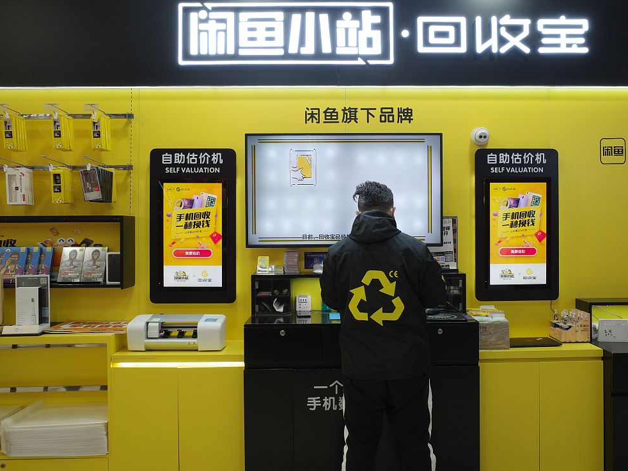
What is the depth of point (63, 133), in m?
3.290
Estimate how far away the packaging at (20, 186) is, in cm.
332.5
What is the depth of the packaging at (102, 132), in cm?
334.4
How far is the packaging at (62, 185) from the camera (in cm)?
332.8
